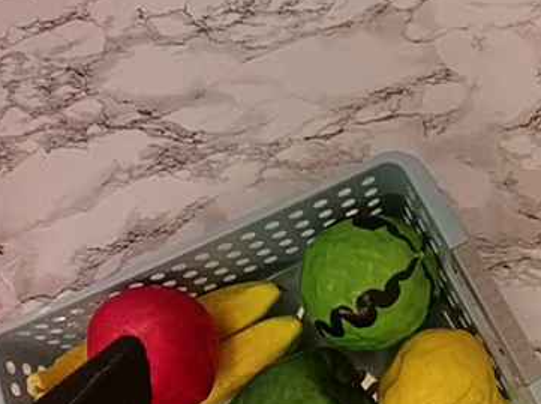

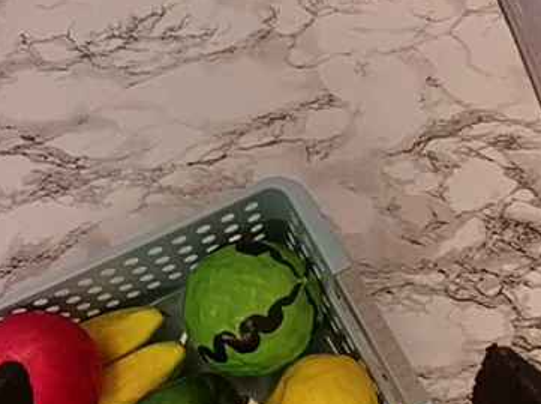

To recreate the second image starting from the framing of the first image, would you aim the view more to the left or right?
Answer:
right
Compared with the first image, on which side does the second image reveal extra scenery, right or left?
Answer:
right
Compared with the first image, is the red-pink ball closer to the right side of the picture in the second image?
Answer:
no
